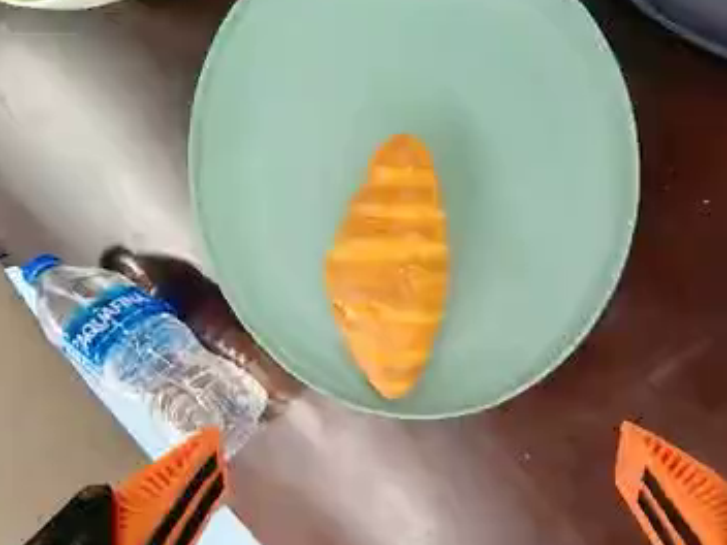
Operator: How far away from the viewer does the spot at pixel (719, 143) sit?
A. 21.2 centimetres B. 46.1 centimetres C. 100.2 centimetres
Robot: A.
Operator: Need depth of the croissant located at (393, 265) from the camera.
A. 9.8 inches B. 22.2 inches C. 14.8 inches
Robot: A.
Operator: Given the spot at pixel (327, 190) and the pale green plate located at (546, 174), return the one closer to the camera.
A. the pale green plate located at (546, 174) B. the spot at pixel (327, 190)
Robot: A.
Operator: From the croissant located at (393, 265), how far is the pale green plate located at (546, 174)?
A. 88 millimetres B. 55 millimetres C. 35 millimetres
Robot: A.
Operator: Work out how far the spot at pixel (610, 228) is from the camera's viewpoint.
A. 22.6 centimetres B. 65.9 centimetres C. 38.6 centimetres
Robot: A.
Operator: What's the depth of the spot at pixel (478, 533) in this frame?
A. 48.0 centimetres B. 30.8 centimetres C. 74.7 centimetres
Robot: B.
